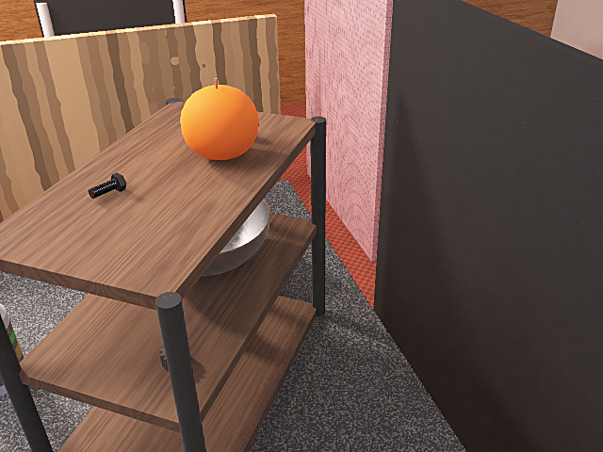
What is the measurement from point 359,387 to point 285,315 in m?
0.153

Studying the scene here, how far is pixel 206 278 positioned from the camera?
0.697 m

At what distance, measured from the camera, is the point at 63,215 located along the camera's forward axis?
0.546m

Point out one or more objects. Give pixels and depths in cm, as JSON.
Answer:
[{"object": "bolt", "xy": [108, 186], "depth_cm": 56.8}]

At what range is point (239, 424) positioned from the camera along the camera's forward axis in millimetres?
700

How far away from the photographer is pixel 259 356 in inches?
31.07

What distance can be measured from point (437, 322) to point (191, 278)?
0.796 metres

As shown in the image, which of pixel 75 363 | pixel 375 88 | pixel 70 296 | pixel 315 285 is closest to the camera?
pixel 75 363

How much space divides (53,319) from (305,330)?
36.8 centimetres

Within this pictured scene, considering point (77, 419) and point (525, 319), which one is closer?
point (77, 419)

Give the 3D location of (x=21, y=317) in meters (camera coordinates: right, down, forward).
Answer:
(-0.408, 0.134, 0.880)

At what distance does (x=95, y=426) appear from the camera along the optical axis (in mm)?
701

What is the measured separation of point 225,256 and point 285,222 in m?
0.163

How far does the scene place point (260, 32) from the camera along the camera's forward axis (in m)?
1.112

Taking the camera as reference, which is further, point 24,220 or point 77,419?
point 77,419

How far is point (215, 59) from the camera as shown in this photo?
3.647 feet

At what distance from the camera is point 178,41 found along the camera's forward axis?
1.074m

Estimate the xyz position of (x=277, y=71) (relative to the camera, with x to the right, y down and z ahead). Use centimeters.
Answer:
(-4.6, -29.8, 116.2)
